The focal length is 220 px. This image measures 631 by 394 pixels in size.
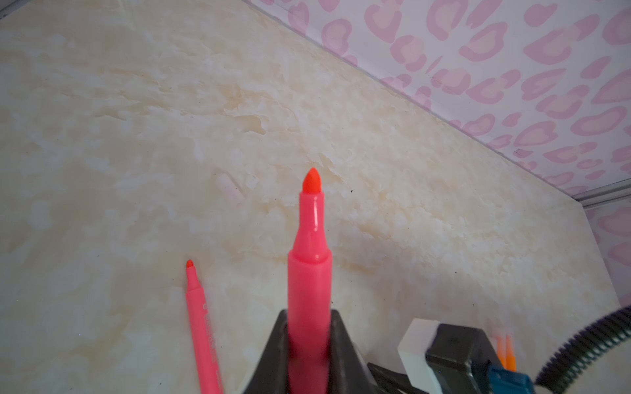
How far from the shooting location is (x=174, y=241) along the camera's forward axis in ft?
0.703

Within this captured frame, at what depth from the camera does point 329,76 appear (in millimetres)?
392

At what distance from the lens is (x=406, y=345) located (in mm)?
147

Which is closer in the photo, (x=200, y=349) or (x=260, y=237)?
(x=200, y=349)

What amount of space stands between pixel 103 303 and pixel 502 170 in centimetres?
70.1

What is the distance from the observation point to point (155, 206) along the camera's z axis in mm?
219

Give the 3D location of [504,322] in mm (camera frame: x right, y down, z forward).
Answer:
(301, 179, 336)

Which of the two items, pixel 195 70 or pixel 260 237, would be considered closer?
pixel 260 237

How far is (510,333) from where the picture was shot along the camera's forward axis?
1.089 ft

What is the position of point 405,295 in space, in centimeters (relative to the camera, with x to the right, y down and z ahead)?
(12.9, 12.1, 28.8)

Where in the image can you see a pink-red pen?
(309, 259)

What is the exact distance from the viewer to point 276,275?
0.780 ft

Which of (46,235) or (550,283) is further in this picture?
(550,283)

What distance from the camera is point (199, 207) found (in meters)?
0.234

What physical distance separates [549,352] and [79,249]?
2.062ft

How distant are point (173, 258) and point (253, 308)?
0.088 m

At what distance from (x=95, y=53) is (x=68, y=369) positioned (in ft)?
0.965

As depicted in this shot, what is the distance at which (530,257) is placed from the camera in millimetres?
419
